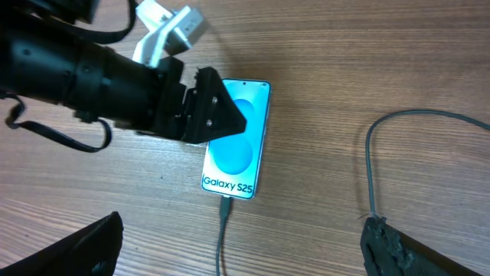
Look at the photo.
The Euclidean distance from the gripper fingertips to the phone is 21.6 centimeters.
